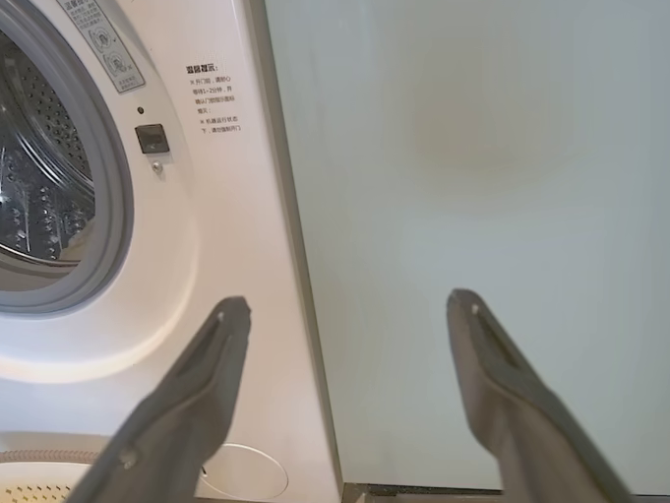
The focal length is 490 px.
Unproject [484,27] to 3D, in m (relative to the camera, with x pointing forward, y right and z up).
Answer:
(0.283, 0.091, 0.135)

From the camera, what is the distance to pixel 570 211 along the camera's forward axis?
335 mm

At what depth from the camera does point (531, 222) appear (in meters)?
0.344

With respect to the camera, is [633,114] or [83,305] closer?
[633,114]

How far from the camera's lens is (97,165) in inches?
15.47

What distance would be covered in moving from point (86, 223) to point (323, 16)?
13.15 inches

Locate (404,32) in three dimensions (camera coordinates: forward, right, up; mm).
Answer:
(292, 44, 134)

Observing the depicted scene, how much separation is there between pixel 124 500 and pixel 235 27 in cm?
30.1

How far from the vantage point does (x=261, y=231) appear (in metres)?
0.383

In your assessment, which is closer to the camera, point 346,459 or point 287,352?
point 287,352

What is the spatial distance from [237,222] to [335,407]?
216mm

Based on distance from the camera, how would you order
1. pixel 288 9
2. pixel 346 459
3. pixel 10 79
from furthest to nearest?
pixel 346 459, pixel 10 79, pixel 288 9

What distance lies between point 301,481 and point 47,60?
48.8 cm

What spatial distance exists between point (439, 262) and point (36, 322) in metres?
0.425

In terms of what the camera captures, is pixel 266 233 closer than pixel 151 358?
Yes

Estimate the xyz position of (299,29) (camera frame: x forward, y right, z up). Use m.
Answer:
(0.299, -0.022, 0.139)

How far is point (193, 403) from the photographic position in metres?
0.079

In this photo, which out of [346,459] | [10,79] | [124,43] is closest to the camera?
[124,43]

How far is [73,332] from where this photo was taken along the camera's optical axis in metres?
0.509

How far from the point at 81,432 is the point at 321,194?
0.439 meters

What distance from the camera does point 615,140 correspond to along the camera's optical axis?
0.999 feet

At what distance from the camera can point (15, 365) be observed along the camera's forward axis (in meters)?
0.539

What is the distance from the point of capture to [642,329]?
0.378 meters
